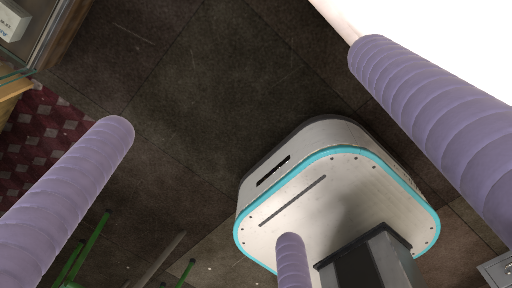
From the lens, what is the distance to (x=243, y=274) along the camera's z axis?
1.345m

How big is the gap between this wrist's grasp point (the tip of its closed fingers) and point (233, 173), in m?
0.930

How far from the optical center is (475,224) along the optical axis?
1142 millimetres

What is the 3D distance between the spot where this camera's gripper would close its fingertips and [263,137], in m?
0.842

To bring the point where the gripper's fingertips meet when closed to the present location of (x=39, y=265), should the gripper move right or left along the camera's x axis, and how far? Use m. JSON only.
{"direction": "left", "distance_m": 0.053}

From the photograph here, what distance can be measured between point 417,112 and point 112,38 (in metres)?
0.943

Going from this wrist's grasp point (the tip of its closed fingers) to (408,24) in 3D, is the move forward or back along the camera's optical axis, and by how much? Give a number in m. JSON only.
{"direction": "forward", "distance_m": 0.101}

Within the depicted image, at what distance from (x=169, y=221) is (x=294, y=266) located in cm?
114.2

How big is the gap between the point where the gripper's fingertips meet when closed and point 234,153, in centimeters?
88.1

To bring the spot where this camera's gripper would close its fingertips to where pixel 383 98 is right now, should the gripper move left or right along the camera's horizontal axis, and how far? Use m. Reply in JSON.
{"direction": "right", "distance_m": 0.035}

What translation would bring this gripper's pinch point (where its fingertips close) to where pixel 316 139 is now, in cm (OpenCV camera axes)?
(16.0, -1.5, 62.6)

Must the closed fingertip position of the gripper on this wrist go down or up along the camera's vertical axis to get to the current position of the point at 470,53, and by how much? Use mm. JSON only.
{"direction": "up", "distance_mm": 78}

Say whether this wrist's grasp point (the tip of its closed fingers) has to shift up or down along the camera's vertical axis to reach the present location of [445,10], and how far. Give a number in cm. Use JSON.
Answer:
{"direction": "up", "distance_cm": 10.6}

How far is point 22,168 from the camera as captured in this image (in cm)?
108.3

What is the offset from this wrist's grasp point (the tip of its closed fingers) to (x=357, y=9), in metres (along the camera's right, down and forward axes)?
(0.090, -0.123, 0.118)

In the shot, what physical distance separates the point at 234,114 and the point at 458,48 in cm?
74.1

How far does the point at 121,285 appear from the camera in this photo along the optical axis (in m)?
1.351

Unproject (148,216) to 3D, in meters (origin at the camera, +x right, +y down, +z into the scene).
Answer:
(-0.438, 0.295, 1.183)

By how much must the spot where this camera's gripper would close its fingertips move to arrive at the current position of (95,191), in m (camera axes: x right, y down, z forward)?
(-0.053, 0.013, -0.045)

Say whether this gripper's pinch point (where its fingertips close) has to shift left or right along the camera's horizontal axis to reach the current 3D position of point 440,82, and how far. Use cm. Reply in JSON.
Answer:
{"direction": "right", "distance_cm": 4.0}
